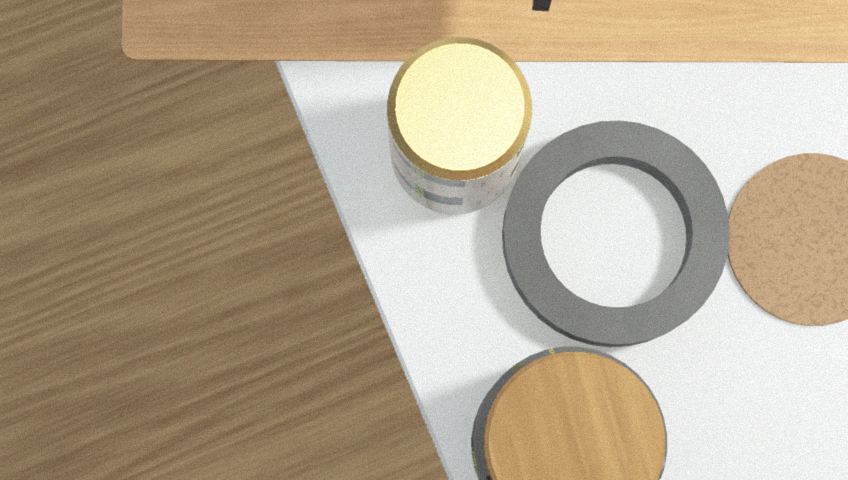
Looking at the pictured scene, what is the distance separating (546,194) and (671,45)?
10.7 centimetres

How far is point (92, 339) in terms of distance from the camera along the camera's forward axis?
1806mm

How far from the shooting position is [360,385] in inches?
70.93

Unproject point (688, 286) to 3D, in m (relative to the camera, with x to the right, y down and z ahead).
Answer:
(0.132, 0.023, 0.935)

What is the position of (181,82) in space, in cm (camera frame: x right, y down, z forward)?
(-23.7, -15.4, 183.7)

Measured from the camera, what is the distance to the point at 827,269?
95.6cm

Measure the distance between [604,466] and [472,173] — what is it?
0.478 ft

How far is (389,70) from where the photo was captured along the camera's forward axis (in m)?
0.97

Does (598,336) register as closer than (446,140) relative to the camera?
No

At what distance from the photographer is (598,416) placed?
854 mm

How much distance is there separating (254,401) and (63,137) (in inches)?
12.53

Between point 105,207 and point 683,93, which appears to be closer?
point 683,93

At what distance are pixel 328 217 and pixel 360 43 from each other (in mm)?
856

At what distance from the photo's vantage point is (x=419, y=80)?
84.8cm

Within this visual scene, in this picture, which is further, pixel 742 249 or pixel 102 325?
pixel 102 325

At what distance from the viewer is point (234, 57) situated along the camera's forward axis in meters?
0.97

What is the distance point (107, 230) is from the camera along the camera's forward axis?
71.62 inches
